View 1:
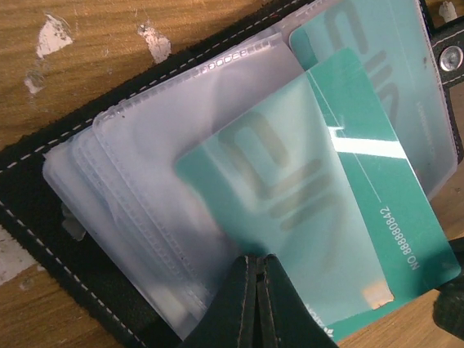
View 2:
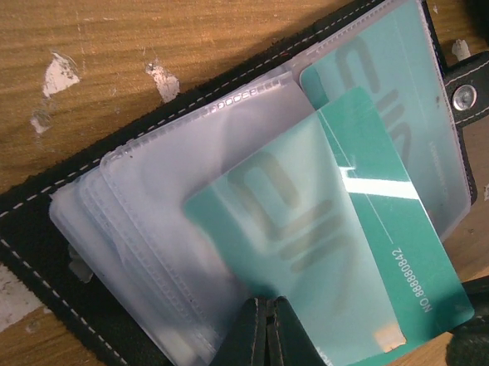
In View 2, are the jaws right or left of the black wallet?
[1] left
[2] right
[2]
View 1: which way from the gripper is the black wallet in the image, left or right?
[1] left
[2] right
[1]
